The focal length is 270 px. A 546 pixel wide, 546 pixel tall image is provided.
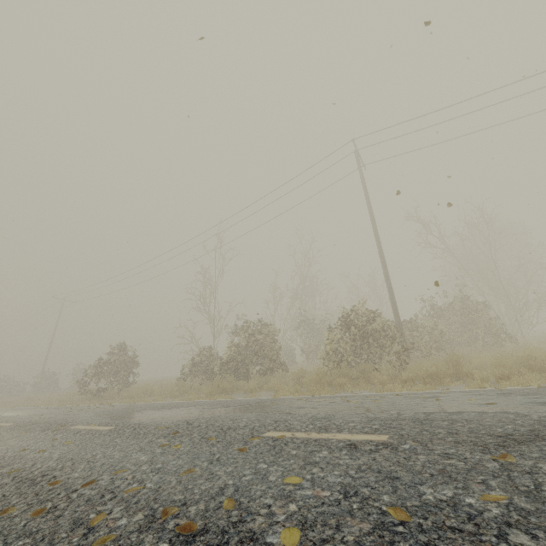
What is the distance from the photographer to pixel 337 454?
8.27ft

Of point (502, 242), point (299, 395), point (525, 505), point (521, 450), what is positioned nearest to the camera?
point (525, 505)

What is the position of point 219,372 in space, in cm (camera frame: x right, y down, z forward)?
(-258, 481, 1322)

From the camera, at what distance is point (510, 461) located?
77.5 inches

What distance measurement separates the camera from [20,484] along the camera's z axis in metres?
2.86

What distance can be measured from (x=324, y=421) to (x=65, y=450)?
3738 mm

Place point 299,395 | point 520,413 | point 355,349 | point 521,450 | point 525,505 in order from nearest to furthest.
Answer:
point 525,505 < point 521,450 < point 520,413 < point 299,395 < point 355,349

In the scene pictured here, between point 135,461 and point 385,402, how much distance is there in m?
3.85

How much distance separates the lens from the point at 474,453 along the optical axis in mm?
2176

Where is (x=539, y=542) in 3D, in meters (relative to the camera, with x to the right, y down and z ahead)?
(1.20, 1.21, 1.23)

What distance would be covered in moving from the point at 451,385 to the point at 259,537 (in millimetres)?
7020

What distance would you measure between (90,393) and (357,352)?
1508 cm

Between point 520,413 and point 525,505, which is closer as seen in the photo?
point 525,505

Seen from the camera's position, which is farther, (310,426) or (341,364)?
(341,364)

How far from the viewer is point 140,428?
188 inches

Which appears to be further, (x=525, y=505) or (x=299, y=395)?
(x=299, y=395)

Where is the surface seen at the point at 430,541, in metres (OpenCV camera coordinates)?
(0.76, 1.30, 1.32)

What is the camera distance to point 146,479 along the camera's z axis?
8.29ft

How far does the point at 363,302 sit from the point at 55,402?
71.8 ft

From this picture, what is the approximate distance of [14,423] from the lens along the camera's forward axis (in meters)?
7.65

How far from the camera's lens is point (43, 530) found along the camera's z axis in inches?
75.5

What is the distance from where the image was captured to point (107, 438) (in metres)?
4.38

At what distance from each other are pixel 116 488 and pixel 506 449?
3297mm
